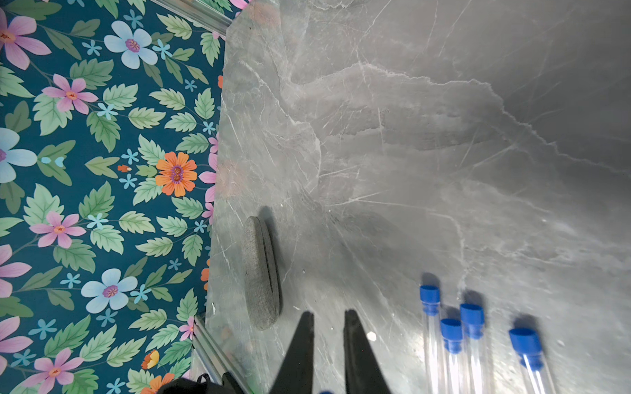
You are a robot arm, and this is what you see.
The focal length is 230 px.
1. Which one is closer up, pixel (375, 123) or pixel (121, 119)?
pixel (375, 123)
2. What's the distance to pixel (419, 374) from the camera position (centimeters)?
20.9 centimetres
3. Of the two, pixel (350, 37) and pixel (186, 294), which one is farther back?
pixel (186, 294)
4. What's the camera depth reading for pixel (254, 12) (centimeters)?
48.9 centimetres
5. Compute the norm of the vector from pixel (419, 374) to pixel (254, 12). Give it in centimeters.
62.7 centimetres
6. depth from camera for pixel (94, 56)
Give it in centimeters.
48.9 centimetres
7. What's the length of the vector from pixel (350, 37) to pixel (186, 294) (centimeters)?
68.3 centimetres
